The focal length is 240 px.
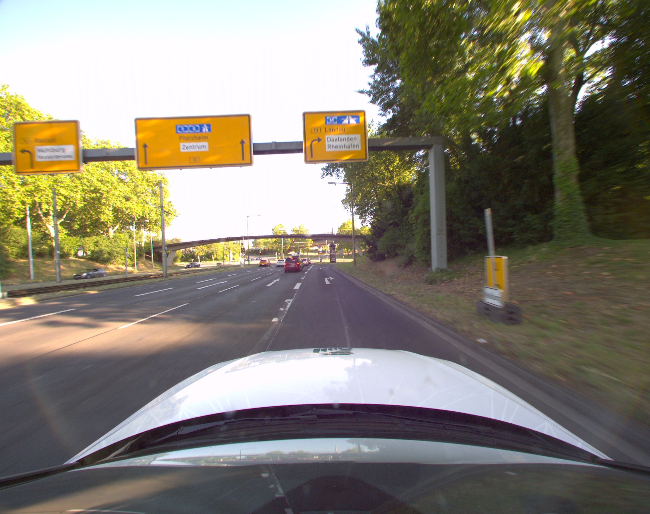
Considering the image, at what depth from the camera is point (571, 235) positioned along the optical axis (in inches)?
288

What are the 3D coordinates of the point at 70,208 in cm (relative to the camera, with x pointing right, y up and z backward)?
(-4112, 743, -3860)

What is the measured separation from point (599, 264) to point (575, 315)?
112 inches

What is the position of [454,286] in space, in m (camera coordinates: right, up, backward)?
(4.23, -1.05, -8.21)

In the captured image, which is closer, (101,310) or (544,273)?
(544,273)

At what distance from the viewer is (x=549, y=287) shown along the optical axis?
19.2 ft

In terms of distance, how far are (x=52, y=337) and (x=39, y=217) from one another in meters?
49.3

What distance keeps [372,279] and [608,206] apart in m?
9.39

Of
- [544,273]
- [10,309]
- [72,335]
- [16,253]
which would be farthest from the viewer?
[16,253]

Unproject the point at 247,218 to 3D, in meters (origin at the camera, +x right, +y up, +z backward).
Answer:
(-16.48, 7.39, -48.81)

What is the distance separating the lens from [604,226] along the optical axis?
8202 mm

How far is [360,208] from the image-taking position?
101ft

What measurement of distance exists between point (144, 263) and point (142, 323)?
205 feet

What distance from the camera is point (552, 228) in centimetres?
770

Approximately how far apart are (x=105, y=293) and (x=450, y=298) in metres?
16.6

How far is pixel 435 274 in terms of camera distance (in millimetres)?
9561

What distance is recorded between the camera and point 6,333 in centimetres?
584

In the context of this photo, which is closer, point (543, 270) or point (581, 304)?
point (581, 304)

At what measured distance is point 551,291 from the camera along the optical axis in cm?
558

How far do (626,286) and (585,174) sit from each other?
7163 mm

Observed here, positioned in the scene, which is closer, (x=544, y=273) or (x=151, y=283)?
(x=544, y=273)

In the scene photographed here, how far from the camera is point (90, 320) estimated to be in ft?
23.0

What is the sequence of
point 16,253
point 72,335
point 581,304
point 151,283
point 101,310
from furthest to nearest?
point 16,253 → point 151,283 → point 101,310 → point 72,335 → point 581,304
